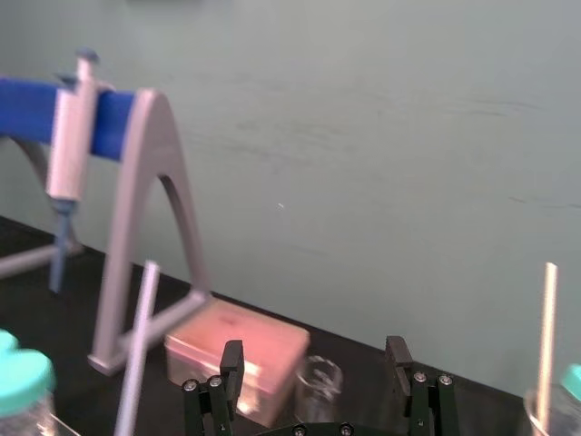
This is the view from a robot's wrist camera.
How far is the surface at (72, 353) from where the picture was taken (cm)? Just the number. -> 37.7
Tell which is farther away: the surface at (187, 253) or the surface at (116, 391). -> surface at (187, 253)
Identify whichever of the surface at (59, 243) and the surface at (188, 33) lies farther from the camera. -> surface at (188, 33)
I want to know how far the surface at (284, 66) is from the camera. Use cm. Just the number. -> 66.7
